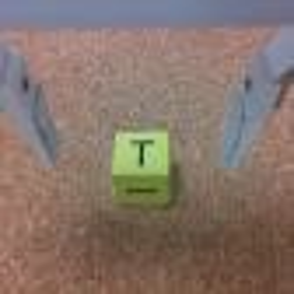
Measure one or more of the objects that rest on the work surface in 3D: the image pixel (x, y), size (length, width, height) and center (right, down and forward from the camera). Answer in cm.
- yellow-green letter cube: [141, 166]; [3.5, 3.3, 3.3]; [-0.2, 1.5, 23.7] cm

